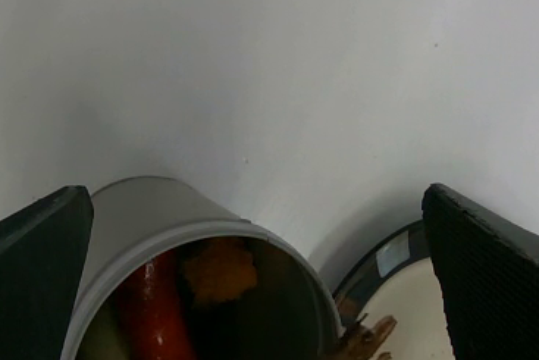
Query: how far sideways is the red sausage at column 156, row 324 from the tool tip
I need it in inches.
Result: 1.6 to the left
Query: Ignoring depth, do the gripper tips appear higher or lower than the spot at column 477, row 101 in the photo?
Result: Lower
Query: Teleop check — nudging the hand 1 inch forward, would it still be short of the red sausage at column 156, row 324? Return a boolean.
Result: False
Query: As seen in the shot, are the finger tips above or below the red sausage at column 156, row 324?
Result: Above
